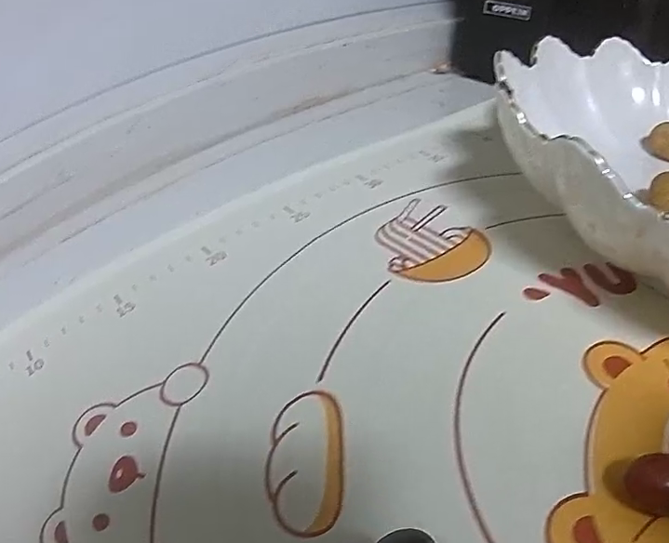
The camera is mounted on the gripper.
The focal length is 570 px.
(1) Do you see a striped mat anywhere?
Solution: No.
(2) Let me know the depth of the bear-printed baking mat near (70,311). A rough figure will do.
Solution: Relative to the camera, the bear-printed baking mat near (70,311) sits at a depth of 255 mm.
